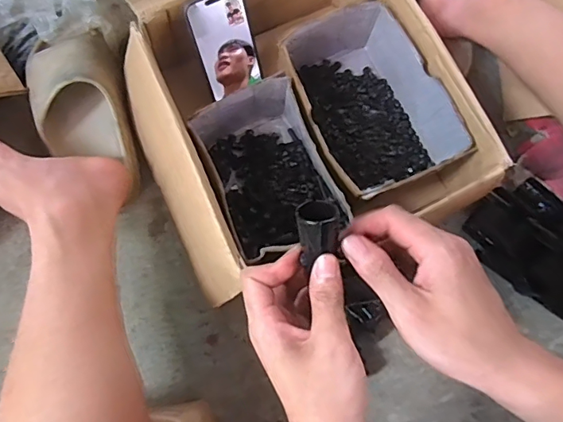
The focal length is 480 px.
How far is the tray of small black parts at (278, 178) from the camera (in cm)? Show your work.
Edge pixels: (230, 94), (297, 243)
Physical size ≈ 18.6 cm
Apparent size = √((297 − 230)² + (243 − 94)²) = 163 px
Depth = focal length × physical size ÷ apparent size = 480 × 18.6 ÷ 163 = 54.8 cm
